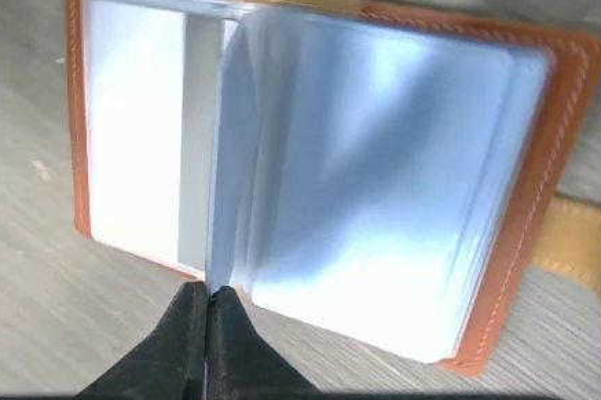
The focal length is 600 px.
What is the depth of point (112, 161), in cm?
21.9
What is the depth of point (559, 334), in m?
0.18
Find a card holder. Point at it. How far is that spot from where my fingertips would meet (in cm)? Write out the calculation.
Where the fingertips would meet: at (205, 296), depth: about 14.9 cm
Card holder: at (153, 66), depth: about 19.4 cm
Ahead = object depth - fingertip depth = 19.4 - 14.9 = 4.5 cm
Right of the fingertips: about -1.8 cm
Down from the fingertips: about -7.0 cm
Total distance = sqrt(ahead^2 + right^2 + down^2) = sqrt(4.5^2 + (-1.8)^2 + (-7.0)^2) = 8.5 cm
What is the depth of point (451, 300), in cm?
17.8
